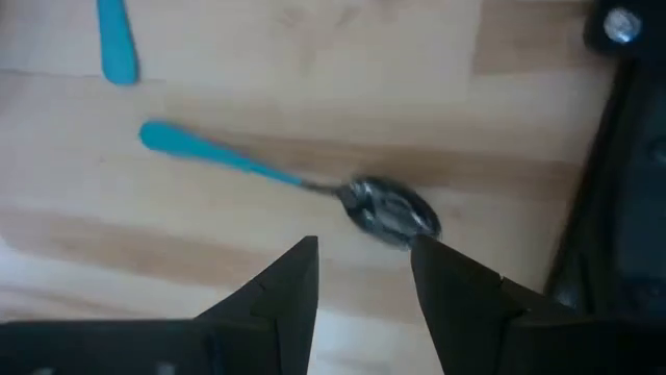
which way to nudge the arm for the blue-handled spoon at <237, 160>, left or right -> Left
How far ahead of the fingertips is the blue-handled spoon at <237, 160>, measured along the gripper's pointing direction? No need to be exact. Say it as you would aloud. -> Nine centimetres
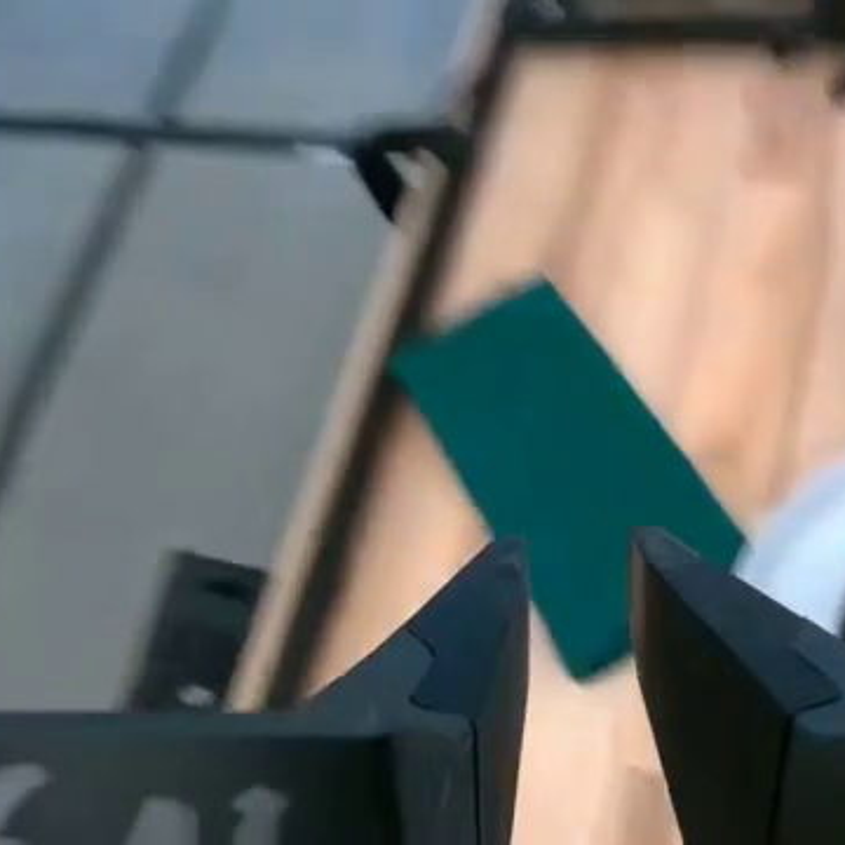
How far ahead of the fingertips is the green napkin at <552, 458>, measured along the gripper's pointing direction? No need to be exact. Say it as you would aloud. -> Thirty-two centimetres
